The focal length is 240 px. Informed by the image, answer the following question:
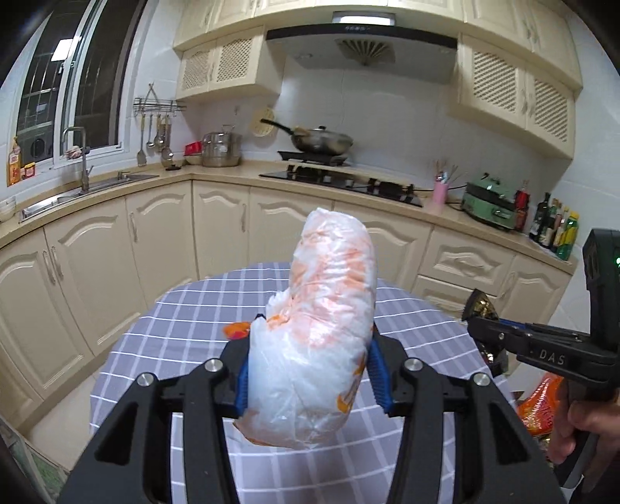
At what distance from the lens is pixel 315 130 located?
41.64 inches

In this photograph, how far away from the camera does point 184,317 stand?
1.037 ft

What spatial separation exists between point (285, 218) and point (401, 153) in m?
0.813

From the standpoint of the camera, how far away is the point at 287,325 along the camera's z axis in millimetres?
101

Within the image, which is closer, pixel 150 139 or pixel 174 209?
pixel 174 209

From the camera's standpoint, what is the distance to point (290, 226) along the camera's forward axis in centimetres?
105.2

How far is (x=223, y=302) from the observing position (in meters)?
0.364

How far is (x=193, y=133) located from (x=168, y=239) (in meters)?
1.081

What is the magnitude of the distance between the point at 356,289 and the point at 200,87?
5.912 feet

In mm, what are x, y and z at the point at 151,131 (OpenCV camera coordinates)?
(-1155, -923, 1249)

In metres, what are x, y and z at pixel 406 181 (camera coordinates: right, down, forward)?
(0.435, -0.355, 0.994)

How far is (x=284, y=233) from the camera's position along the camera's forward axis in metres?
1.077

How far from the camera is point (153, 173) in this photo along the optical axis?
1.120 m

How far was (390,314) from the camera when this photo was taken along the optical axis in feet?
1.255

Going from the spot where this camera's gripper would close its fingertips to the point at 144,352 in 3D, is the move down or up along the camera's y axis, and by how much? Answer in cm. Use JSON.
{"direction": "down", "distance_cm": 8.8}

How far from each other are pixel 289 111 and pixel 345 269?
162.0 cm

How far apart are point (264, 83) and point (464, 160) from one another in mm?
1291

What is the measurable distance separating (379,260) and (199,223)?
98.3 centimetres

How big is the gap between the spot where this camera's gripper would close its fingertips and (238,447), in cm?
16.2

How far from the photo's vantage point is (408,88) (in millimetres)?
1059

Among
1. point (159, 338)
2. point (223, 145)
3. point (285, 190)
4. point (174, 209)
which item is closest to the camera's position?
point (159, 338)

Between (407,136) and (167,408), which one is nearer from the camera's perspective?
(167,408)

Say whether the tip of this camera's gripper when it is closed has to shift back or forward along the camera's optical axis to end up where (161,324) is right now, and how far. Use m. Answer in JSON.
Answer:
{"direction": "forward", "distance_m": 0.161}

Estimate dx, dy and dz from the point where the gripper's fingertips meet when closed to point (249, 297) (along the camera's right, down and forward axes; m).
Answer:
(-0.103, 0.030, 0.255)

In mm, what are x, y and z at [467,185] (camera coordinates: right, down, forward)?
(799, -373, 987)

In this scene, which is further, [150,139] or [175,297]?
[150,139]

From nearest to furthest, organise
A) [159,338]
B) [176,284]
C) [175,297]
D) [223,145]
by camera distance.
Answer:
[159,338]
[175,297]
[176,284]
[223,145]
